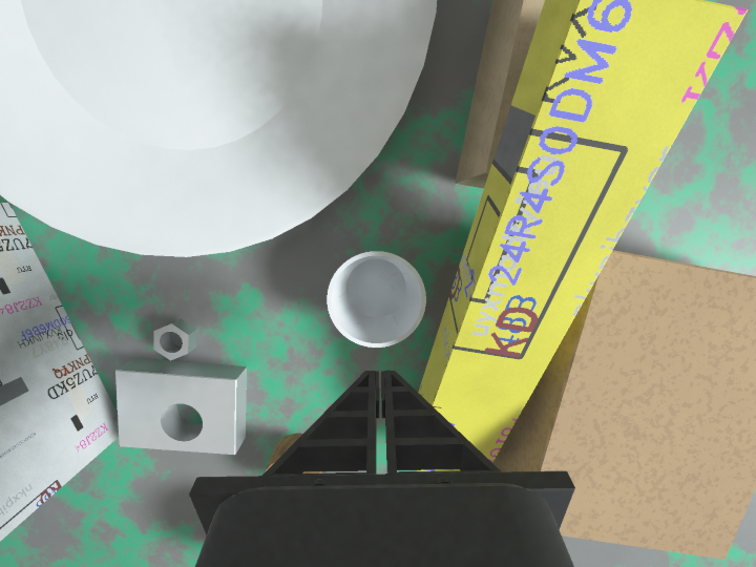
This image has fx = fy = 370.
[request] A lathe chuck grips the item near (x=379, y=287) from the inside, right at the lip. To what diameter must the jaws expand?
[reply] roughly 0.044m
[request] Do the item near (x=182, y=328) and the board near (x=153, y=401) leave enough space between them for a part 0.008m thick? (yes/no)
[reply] no
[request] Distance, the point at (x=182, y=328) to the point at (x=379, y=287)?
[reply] roughly 0.114m
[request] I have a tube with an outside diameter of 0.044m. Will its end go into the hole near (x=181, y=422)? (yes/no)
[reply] no
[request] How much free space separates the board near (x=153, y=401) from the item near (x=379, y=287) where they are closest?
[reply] roughly 0.070m
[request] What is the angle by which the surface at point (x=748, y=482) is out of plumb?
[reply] roughly 90 degrees
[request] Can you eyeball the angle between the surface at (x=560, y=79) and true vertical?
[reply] roughly 69 degrees
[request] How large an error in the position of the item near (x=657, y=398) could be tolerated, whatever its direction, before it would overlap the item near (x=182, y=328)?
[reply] roughly 0.186m
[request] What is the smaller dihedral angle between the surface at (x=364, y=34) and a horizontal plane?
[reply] roughly 23 degrees
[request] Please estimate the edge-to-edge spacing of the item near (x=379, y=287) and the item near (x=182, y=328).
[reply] roughly 0.088m
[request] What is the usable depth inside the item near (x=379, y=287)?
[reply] roughly 0.028m
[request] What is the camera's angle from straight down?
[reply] roughly 11 degrees
